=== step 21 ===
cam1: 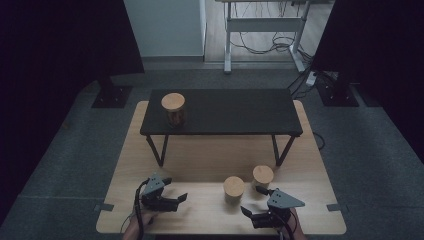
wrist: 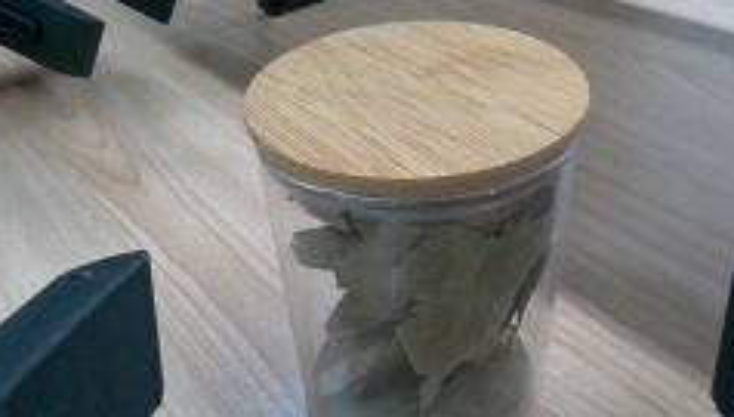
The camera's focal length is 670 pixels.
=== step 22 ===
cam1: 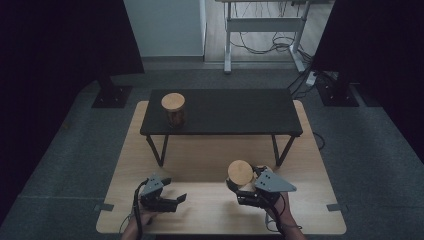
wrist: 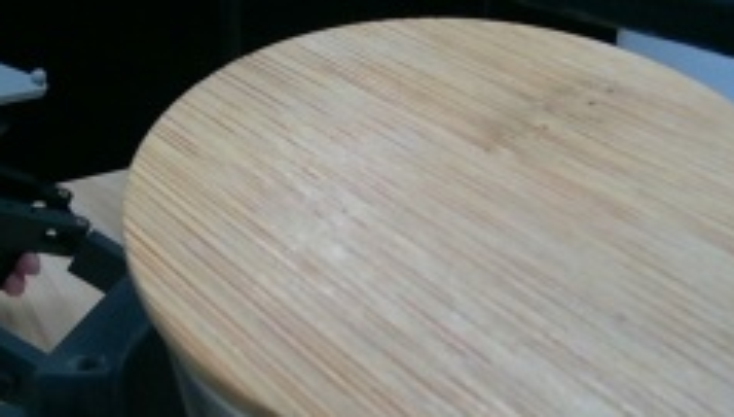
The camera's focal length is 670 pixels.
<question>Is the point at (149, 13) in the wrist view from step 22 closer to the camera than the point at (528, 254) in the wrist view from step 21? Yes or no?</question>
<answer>No.</answer>
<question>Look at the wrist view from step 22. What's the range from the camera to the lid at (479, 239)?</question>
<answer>About 2.1 inches.</answer>
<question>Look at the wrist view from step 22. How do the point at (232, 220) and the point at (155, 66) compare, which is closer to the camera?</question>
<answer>The point at (232, 220).</answer>
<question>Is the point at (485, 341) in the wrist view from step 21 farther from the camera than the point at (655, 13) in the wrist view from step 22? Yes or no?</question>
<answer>No.</answer>
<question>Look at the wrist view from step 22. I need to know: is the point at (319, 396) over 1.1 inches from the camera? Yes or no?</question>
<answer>Yes.</answer>
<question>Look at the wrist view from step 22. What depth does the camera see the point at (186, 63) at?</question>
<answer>About 50.7 inches.</answer>
